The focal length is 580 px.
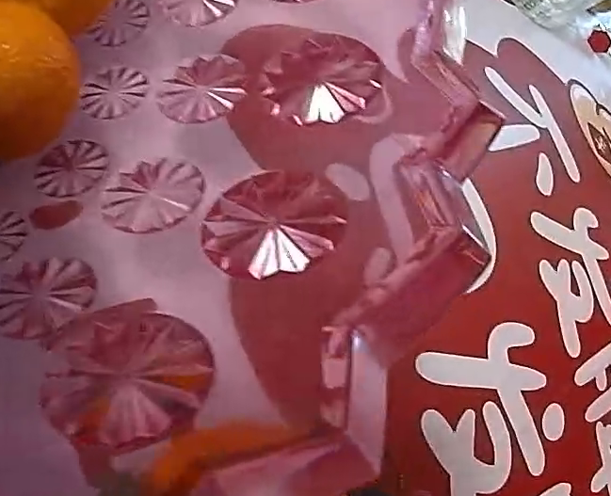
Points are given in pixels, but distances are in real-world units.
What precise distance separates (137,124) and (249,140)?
1.19 inches

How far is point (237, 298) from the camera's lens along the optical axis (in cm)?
10.4

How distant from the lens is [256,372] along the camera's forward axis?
8.9cm

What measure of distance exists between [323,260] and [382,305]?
1.7cm

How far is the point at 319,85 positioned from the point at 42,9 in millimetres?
68

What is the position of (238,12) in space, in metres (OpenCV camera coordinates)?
(-0.017, -0.066, 0.152)

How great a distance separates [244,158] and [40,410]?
7.1cm

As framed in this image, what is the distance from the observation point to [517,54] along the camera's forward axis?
295 mm

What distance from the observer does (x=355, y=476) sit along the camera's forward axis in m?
0.075

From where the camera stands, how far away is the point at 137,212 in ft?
0.407

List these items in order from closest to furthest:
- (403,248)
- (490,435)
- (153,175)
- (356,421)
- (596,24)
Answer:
(356,421)
(403,248)
(153,175)
(490,435)
(596,24)

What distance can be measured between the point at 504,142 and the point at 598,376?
0.378 feet

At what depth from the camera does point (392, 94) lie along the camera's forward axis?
0.127 m

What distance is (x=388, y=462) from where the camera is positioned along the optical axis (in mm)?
166

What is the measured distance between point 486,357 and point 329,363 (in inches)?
5.28

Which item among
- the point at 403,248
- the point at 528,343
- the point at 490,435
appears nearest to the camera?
the point at 403,248

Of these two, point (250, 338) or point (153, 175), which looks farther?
point (153, 175)

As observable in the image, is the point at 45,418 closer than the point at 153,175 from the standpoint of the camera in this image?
Yes

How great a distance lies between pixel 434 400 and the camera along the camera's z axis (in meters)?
0.184

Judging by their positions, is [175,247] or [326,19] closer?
[175,247]

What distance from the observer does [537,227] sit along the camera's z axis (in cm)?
24.7

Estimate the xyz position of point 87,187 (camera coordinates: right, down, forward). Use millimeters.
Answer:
(-51, -15, 129)

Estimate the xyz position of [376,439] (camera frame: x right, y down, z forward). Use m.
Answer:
(0.010, 0.027, 0.079)
